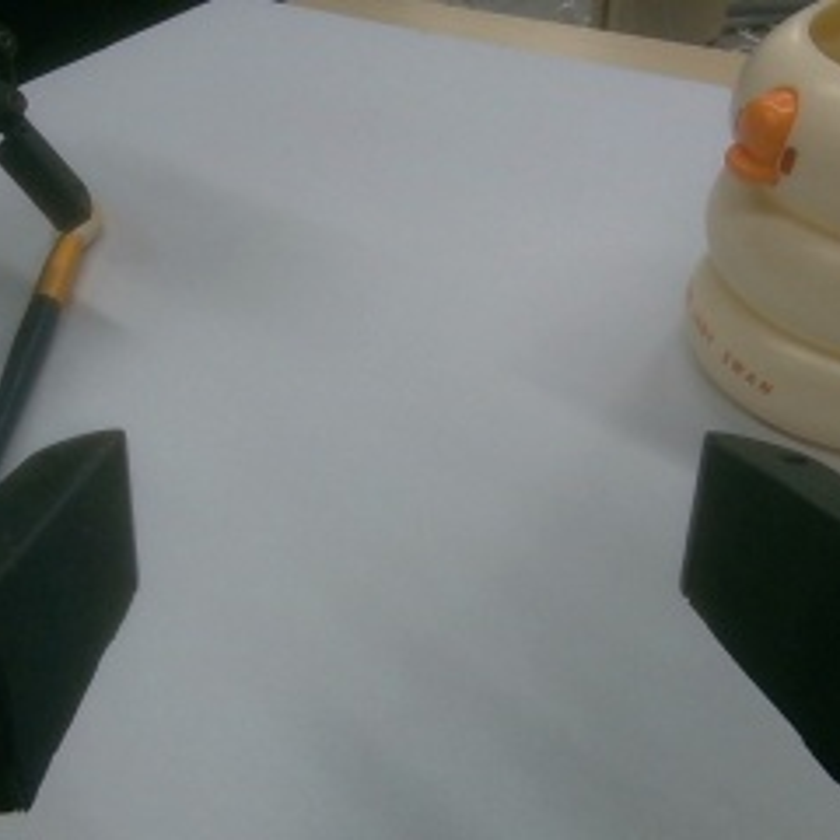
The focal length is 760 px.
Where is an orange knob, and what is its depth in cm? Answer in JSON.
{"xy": [764, 134], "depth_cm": 17.7}
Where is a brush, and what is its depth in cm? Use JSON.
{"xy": [15, 376], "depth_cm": 27.8}
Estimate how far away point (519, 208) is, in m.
0.327
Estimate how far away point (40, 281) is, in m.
0.316
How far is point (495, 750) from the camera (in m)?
0.173
